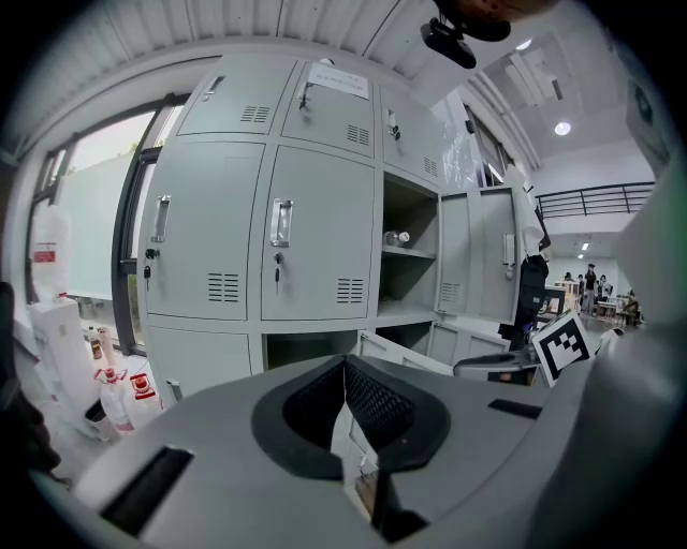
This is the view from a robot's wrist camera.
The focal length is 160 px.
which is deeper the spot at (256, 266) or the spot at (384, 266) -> The spot at (384, 266)
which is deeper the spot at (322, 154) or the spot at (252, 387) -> The spot at (322, 154)
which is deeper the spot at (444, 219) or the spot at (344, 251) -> The spot at (444, 219)
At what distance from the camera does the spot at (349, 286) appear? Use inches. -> 15.6 inches
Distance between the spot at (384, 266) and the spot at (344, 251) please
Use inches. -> 22.3 inches
